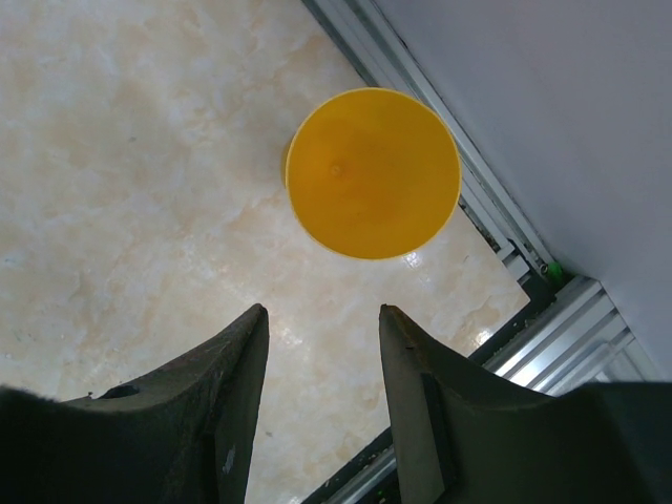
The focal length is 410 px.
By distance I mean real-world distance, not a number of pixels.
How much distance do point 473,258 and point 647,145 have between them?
18.4cm

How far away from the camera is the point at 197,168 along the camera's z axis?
13.19 inches

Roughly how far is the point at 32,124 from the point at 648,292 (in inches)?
20.39

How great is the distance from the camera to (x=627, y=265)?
1.139 ft

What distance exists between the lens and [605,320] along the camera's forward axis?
0.436m

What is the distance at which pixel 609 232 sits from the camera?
0.332 m

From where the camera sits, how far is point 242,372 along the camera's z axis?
102mm

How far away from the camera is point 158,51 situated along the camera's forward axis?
1.020ft

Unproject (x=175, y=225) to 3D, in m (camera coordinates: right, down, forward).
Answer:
(-0.133, -0.025, 0.342)

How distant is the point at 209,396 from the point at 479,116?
1.150ft

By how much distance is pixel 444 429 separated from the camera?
6.9 centimetres

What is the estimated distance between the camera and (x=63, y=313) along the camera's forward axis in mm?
342

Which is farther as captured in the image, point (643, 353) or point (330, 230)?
point (643, 353)

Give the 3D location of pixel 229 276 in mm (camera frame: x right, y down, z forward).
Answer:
(-93, 19, 360)

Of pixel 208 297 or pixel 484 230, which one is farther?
pixel 484 230

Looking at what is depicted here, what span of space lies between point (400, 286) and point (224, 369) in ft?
1.030

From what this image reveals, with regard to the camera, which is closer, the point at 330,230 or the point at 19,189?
the point at 330,230

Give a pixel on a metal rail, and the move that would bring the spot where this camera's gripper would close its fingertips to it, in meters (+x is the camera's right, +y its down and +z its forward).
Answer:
(524,263), offset (0.198, -0.012, 0.273)
